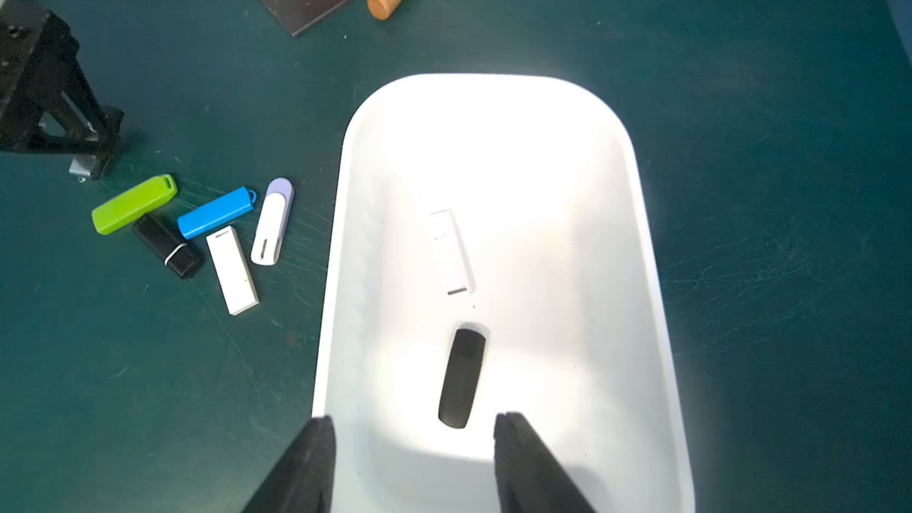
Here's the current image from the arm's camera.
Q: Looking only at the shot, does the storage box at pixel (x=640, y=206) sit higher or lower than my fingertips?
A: The storage box at pixel (x=640, y=206) is higher in the shot.
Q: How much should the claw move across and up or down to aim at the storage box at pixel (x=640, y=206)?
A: Correction is 12.8 cm to the right and 1.3 cm up.
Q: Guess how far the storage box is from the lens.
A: Approximately 20.2 cm.
